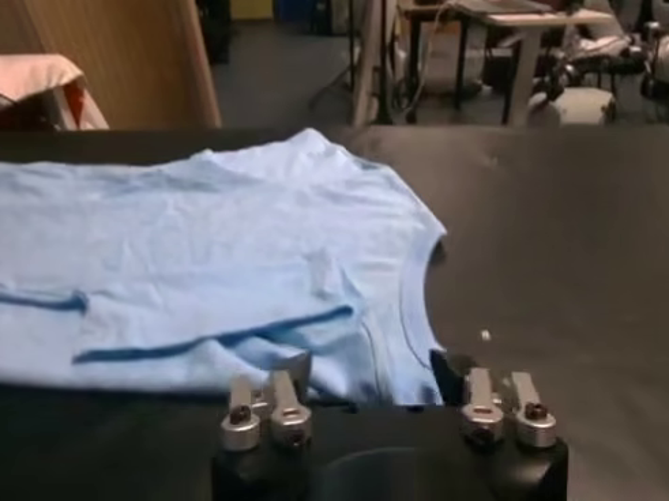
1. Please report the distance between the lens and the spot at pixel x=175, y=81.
189.3 centimetres.
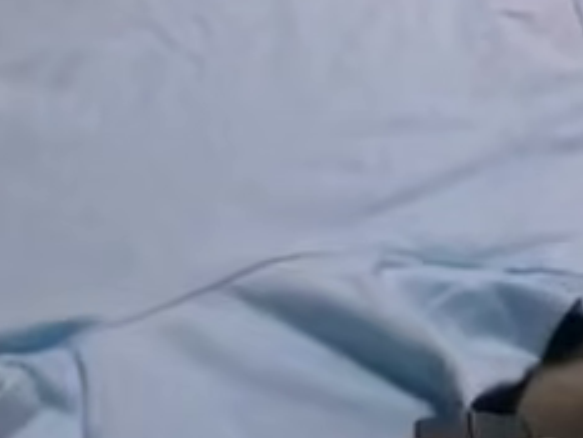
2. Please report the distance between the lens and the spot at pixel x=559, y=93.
33.9 centimetres.
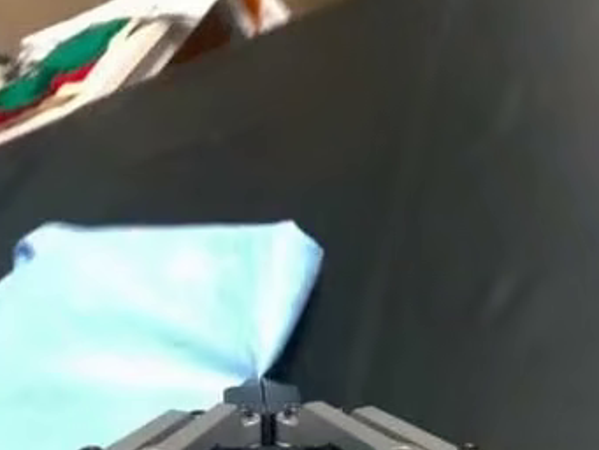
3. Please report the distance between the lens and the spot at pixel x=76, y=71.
83.6 centimetres.
